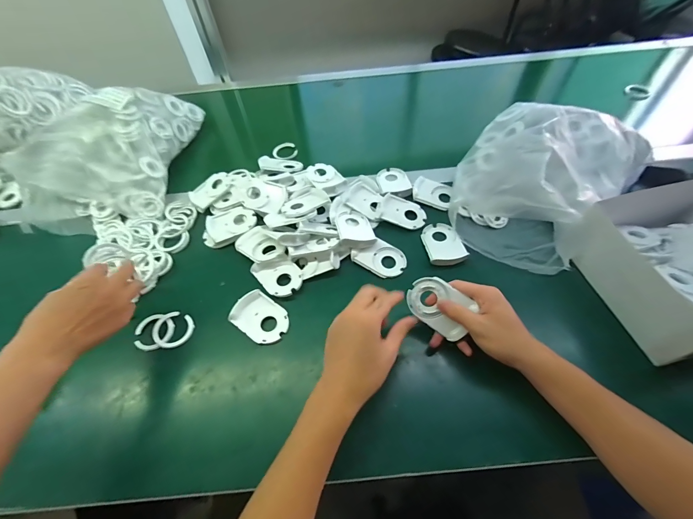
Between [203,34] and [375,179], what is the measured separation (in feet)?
2.059

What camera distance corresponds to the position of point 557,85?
2031 millimetres

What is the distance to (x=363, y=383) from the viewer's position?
0.312 meters

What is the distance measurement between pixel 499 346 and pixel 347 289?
216 millimetres

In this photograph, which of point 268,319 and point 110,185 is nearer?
point 268,319

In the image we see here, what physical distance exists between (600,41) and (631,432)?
1762 millimetres

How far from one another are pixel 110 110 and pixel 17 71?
0.288 m

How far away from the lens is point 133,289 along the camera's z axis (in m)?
0.383

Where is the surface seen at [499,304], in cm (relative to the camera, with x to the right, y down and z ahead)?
(17.9, 5.3, 36.5)

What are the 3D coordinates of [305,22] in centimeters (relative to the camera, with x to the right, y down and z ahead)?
(-25.6, -149.1, 196.9)

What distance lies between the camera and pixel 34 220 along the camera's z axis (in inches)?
22.03

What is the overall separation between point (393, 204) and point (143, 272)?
0.420m

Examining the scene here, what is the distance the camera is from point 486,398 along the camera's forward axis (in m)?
0.374

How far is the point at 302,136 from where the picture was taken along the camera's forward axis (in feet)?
7.829

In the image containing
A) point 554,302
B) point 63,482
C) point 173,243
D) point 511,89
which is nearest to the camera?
point 63,482

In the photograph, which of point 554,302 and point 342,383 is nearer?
point 342,383

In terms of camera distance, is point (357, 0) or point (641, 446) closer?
point (641, 446)

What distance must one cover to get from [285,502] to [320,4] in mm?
2377

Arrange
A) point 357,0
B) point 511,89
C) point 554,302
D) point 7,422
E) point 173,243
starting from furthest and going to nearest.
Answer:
point 511,89, point 357,0, point 173,243, point 554,302, point 7,422

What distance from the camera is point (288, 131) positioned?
91.59 inches

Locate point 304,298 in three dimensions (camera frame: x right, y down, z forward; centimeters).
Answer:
(-6.2, 5.7, 46.2)

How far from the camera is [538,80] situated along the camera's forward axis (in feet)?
6.711

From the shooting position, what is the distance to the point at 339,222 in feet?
1.688
